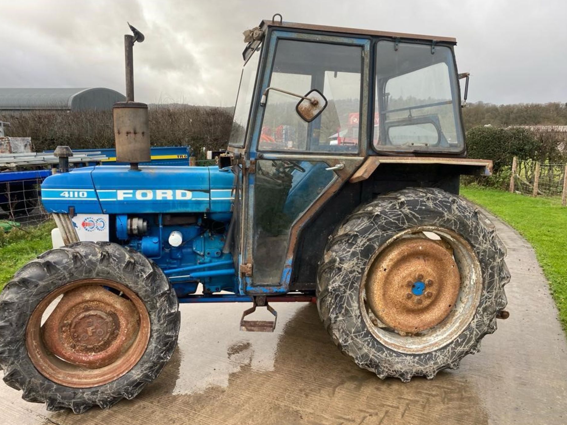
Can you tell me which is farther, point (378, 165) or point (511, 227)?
point (511, 227)

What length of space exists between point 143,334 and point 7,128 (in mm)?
12677

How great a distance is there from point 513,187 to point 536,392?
12360 mm

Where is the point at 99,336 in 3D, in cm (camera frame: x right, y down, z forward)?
(-118, 80, 268)

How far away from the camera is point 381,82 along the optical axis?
297 cm

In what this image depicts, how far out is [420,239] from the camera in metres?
2.91

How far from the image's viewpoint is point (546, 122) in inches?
941

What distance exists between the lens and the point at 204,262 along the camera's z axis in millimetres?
3282

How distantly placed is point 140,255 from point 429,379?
7.05 ft

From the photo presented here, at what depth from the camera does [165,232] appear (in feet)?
10.4

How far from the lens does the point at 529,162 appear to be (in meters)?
14.0

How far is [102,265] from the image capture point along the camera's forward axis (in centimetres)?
255

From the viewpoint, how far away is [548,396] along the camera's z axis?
108 inches

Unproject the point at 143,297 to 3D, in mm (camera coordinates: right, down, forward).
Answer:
(-885, 538, 2633)

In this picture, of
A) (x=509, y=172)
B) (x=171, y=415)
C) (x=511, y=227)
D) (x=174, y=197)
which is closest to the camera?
(x=171, y=415)

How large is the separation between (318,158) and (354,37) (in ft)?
2.78

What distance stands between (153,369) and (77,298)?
0.66 meters

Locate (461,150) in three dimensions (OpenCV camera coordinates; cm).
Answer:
(131, -46, 306)

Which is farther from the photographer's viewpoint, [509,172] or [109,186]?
[509,172]

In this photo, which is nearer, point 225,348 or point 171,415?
point 171,415

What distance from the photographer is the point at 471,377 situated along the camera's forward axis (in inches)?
117

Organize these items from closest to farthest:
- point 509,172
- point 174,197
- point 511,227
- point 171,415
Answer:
1. point 171,415
2. point 174,197
3. point 511,227
4. point 509,172

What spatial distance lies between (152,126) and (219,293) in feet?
38.7
